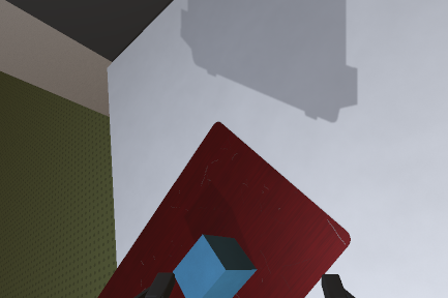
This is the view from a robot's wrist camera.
- Is the block positioned less than 0.2 m from the arm's fingertips? (yes/no)
= Yes.
- Is the spot at pixel column 239, row 246 positioned less than 0.3 m from the arm's fingertips? (yes/no)
= Yes.
- Is the spot at pixel column 415, row 76 positioned less than 0.36 m from the arm's fingertips? (yes/no)
= Yes.
- Is the spot at pixel column 380, row 192 positioned less than 0.3 m from the arm's fingertips? (yes/no)
= Yes.
